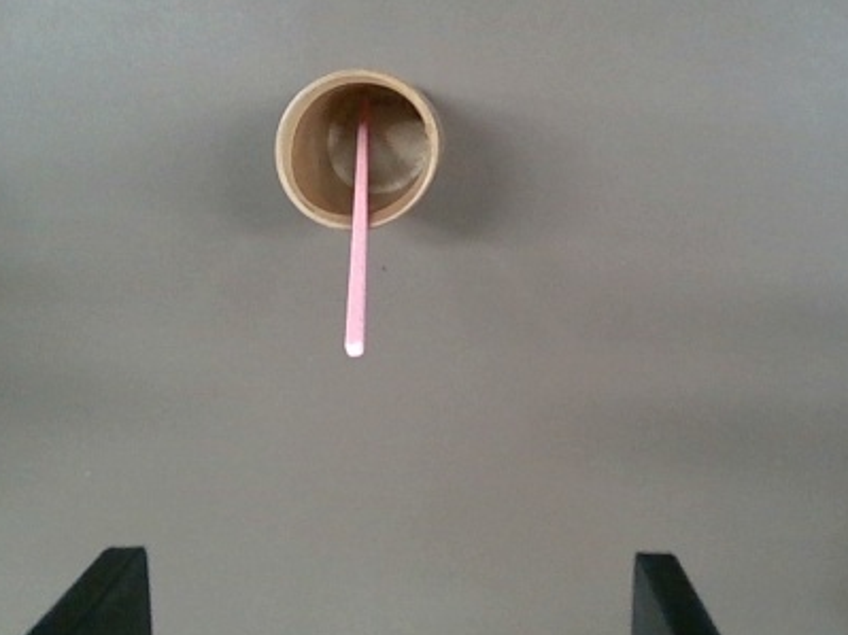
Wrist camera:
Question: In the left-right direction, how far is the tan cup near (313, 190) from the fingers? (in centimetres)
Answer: 6.3 cm to the left

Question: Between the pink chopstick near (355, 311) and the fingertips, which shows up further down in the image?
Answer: The fingertips

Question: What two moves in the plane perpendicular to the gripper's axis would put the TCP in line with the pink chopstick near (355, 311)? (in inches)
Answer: 1.1 in to the left, 0.9 in up

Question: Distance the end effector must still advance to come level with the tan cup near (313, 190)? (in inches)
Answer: Roughly 11.6 in

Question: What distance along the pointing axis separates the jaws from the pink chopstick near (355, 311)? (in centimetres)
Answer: Roughly 19.1 cm

